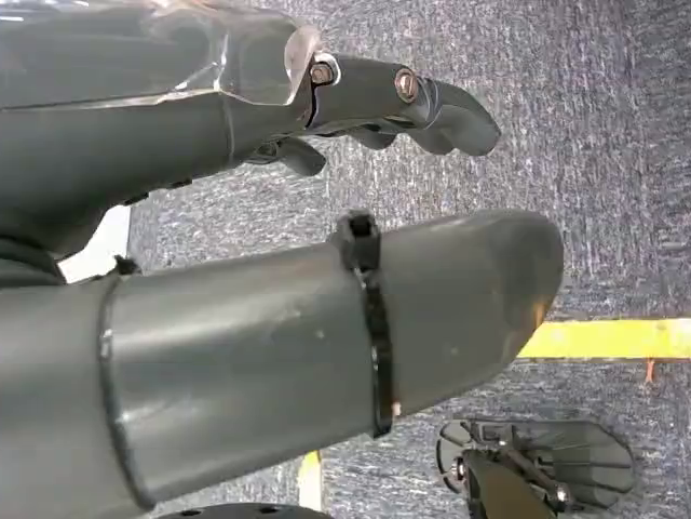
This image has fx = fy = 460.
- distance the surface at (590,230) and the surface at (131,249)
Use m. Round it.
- My estimate is 0.89 m.
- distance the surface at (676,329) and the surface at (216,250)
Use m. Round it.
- My estimate is 0.72 m.
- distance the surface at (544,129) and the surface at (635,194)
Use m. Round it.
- My estimate is 0.14 m.
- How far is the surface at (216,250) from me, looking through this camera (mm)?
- Around 875 mm.
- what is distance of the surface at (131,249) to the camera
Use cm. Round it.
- The camera is 101 cm from the surface at (131,249).
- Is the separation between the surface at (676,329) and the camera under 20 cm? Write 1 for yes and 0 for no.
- 0
